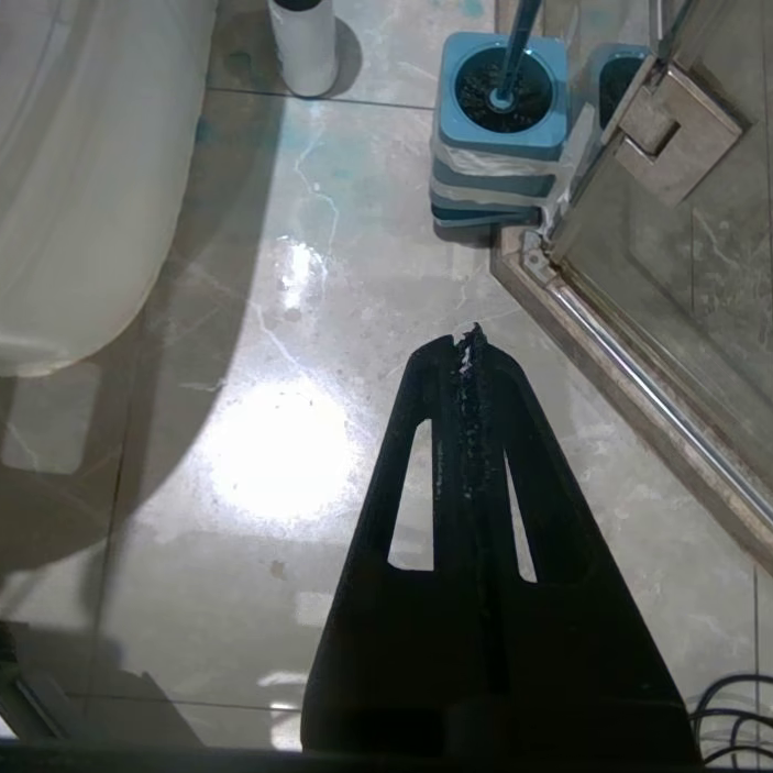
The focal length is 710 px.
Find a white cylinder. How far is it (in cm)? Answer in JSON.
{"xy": [302, 51], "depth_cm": 65.6}
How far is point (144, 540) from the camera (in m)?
0.616
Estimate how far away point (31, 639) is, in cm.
59.4
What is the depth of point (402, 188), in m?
0.696
